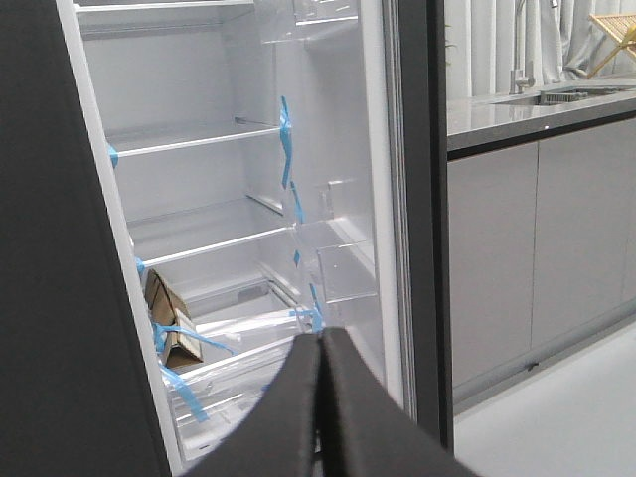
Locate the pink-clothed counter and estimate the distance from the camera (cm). The camera can't see the pink-clothed counter from here.
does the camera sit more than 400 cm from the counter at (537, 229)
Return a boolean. false
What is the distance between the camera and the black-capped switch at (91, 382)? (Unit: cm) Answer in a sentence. I'd need a view that shows the black-capped switch, and this one doesn't.
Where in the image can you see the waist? This photo doesn't show any waist.
